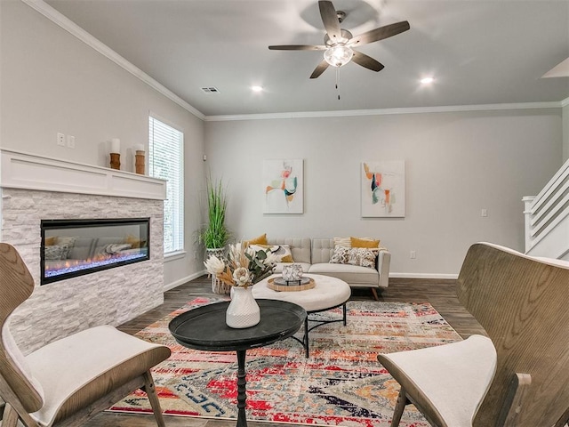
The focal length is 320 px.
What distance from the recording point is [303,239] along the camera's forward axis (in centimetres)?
497

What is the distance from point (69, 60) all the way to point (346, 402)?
3609mm

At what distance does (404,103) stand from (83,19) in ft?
14.4

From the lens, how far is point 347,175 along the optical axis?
220 inches

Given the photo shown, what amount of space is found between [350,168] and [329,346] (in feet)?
11.7

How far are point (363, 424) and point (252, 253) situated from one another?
109 cm

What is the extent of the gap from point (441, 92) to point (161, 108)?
403 centimetres

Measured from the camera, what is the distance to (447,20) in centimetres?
288

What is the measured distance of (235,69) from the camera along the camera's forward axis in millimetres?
3881

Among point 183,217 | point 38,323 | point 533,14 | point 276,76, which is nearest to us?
point 38,323

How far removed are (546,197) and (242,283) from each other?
13.4ft

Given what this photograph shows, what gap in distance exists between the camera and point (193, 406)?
6.17ft

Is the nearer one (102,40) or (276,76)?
(102,40)

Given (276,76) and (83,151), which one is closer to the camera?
(83,151)

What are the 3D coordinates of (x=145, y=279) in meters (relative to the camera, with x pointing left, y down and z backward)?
(1.60, 0.76, -3.68)

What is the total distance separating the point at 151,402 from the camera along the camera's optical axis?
1532 mm

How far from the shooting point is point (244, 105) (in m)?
5.21

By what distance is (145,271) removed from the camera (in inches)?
145

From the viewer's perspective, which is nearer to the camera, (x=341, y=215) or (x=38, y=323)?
(x=38, y=323)

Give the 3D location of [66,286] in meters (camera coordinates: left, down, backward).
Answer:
(1.81, 0.61, -2.65)

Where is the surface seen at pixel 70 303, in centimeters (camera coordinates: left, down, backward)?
(180, 76, -269)

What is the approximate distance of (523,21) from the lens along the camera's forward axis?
2934 mm

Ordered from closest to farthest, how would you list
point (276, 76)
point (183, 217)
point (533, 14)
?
point (533, 14)
point (276, 76)
point (183, 217)
